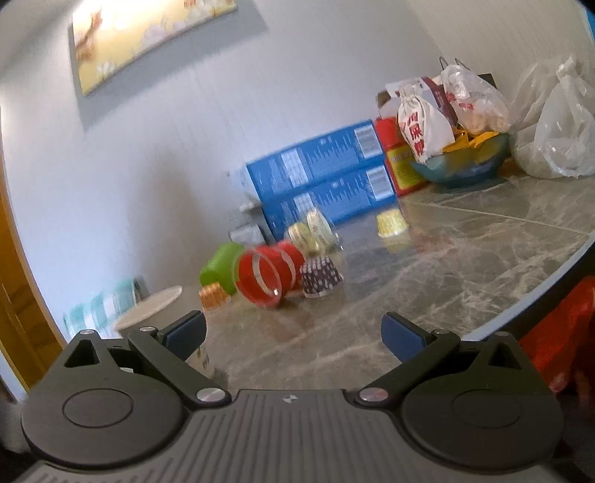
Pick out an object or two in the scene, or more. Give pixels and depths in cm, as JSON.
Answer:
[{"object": "red-yellow can", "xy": [400, 163], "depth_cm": 62.7}, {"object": "red cup", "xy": [265, 276], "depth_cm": 36.6}, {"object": "counter", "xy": [464, 260], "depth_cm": 22.9}]

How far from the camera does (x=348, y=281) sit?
30.4 cm

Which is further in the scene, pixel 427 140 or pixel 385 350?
pixel 427 140

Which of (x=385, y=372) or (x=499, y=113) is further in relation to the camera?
(x=499, y=113)

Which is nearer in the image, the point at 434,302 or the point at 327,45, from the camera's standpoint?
the point at 434,302

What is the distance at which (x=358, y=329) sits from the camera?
209 mm

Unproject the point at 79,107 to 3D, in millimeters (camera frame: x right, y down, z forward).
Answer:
(-868, -563, 769)

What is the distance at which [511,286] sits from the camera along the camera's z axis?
0.16m

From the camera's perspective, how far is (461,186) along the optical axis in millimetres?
481

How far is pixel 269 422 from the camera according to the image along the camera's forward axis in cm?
4.8

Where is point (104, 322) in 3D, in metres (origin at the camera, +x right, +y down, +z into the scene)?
(-0.685, 0.277, 0.813)

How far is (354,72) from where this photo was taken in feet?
2.65

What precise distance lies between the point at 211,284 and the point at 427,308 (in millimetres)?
323

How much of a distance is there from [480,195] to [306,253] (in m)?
0.32

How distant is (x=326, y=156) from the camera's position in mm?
604

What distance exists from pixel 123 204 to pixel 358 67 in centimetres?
96.5

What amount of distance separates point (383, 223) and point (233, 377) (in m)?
0.30

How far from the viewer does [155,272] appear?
91.5cm
